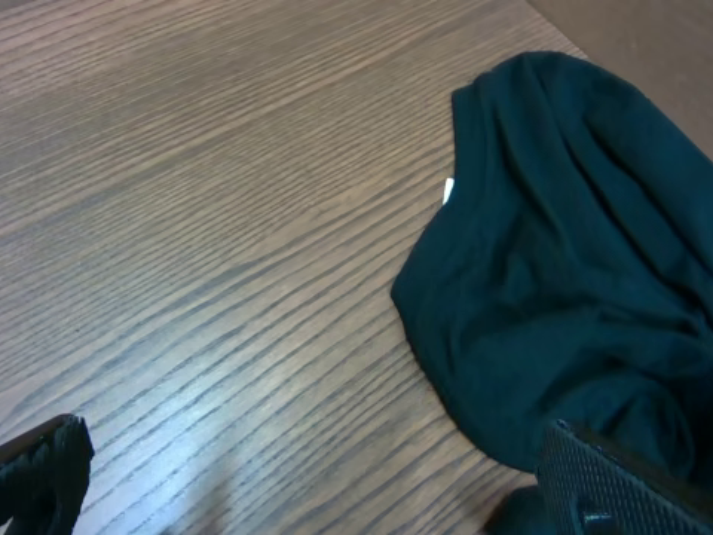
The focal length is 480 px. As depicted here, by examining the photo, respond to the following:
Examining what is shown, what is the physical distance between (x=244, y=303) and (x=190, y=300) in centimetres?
3.0

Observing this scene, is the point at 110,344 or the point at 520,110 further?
the point at 520,110

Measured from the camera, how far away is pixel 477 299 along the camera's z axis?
284mm

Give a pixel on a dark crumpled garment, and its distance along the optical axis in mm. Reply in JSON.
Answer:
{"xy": [600, 283], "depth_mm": 291}

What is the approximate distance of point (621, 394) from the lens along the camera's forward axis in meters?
0.270

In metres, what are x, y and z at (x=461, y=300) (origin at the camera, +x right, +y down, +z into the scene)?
(0.059, 0.019, 0.282)

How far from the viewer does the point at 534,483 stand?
10.20 inches

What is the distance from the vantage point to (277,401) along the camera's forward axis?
0.249m

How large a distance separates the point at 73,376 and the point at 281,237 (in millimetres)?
135

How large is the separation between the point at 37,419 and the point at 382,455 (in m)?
0.172

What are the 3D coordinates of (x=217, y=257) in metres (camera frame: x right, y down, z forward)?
(-0.081, -0.006, 0.275)

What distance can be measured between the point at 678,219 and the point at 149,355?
332 mm

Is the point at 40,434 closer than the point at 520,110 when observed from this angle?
Yes

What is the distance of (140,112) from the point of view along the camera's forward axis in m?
0.305

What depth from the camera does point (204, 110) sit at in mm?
315

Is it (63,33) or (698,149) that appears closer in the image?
(63,33)

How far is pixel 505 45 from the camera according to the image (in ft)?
1.313

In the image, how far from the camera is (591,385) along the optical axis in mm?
265
